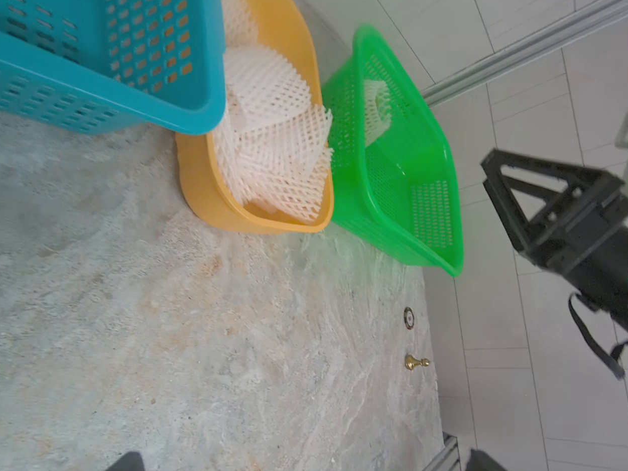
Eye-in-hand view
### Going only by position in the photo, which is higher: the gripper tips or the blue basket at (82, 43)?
In the photo, the blue basket at (82, 43) appears higher than the gripper tips.

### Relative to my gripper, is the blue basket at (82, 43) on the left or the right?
The answer is left.

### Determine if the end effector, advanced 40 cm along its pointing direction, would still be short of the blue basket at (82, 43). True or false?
false

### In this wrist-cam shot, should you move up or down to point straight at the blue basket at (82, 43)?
Go up.

